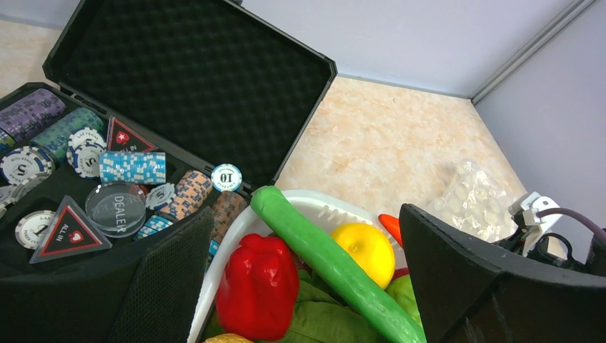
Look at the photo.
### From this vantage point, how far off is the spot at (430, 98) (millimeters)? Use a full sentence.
The spot at (430, 98) sits 852 millimeters from the camera.

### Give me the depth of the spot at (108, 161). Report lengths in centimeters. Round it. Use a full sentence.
From the viewpoint of this photo, the spot at (108, 161) is 34 centimeters away.

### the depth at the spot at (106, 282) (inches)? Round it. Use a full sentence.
The distance from the camera to the spot at (106, 282) is 3 inches.

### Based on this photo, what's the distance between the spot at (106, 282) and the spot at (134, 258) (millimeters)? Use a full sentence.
A string stretched from the spot at (106, 282) to the spot at (134, 258) would measure 15 millimeters.

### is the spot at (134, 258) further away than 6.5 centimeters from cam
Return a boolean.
true

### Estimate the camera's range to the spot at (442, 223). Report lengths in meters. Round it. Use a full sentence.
From the viewpoint of this photo, the spot at (442, 223) is 0.12 meters away.

